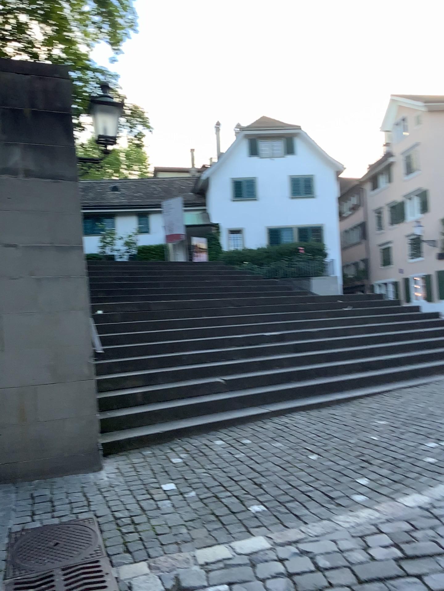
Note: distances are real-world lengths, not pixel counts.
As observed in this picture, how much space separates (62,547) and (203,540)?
797mm

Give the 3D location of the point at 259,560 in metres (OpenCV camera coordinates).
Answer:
(0.20, 1.43, 2.57)

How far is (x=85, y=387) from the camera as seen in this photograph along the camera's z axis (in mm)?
4129

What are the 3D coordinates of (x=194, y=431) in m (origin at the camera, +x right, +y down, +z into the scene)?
(-0.26, 1.39, 4.78)

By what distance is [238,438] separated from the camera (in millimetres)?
4574

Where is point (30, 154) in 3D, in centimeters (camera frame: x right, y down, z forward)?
(-162, -114, 416)

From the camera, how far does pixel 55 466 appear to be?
3.96 metres

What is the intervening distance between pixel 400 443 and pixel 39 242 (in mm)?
3489

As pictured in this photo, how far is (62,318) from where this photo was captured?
4125mm

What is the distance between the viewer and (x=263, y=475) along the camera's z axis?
3.76m

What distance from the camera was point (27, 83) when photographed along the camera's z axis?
418cm

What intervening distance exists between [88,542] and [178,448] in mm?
1648

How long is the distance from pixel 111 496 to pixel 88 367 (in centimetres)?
111

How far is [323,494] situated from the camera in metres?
3.39

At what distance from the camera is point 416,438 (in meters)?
4.22

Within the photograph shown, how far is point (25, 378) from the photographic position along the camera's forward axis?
398 centimetres

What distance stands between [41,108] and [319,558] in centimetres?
396
